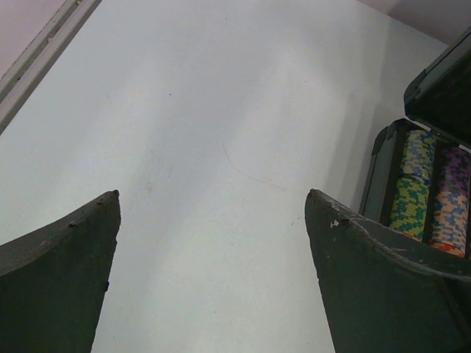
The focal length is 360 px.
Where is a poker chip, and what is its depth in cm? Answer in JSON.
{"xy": [421, 140], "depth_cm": 44.6}
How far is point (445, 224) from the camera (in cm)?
39.8
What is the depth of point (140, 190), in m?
0.397
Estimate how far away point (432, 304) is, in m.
0.062
